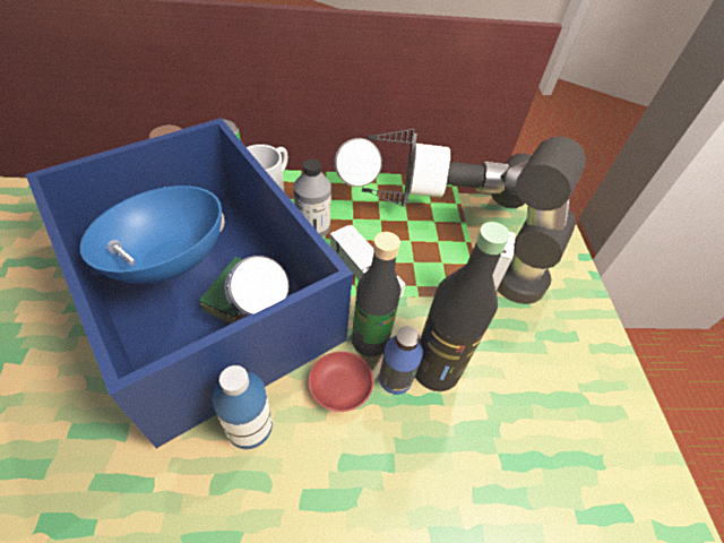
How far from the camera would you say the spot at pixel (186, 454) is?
The camera sees the spot at pixel (186, 454) at a depth of 59.0 centimetres.
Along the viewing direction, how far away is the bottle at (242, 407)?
The estimated depth of the bottle at (242, 407) from the camera is 51.5 centimetres.
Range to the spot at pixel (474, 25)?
Looking through the camera, the spot at pixel (474, 25) is about 100.8 centimetres away.
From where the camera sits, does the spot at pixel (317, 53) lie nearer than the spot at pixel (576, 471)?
no
